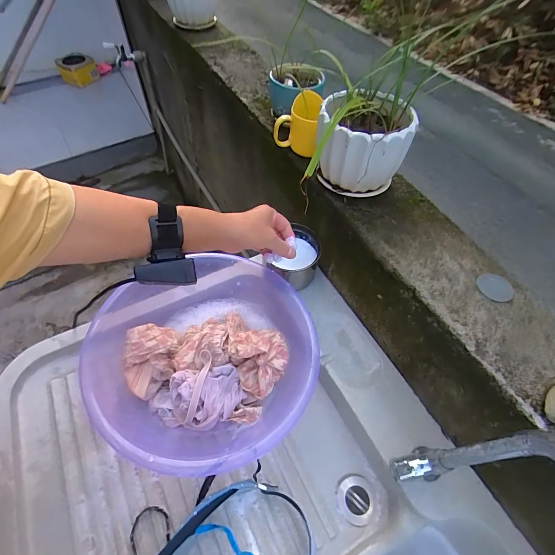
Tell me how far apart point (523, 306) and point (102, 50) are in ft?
6.986

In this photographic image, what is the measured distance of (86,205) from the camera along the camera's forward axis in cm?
33.2

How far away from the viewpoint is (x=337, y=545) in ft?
1.389

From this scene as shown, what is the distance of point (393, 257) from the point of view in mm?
440

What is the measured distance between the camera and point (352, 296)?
0.554 meters

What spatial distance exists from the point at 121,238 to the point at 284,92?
0.378m

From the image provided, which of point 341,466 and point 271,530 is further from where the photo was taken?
point 341,466

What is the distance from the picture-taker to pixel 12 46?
5.838 feet

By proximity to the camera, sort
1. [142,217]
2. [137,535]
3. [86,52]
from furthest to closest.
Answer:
[86,52] > [137,535] > [142,217]

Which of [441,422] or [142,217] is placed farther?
[441,422]

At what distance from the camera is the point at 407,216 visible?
48.8 cm

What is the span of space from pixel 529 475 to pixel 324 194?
44.3 cm

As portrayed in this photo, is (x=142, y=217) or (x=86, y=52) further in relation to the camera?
(x=86, y=52)

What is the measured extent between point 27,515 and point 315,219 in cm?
58.6

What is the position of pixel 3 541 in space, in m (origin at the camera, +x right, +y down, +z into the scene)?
(-0.327, 0.315, 0.381)

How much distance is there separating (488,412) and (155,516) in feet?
1.428

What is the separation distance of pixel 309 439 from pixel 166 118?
1320 mm

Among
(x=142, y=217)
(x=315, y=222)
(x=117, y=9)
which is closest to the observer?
(x=142, y=217)

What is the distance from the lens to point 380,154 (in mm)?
414

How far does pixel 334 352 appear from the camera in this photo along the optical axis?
0.521 m

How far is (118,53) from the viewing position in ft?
3.941

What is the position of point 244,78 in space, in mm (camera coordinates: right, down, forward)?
(-71, -431, 693)

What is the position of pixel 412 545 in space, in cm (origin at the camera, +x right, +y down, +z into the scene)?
(20.2, 40.0, 47.7)
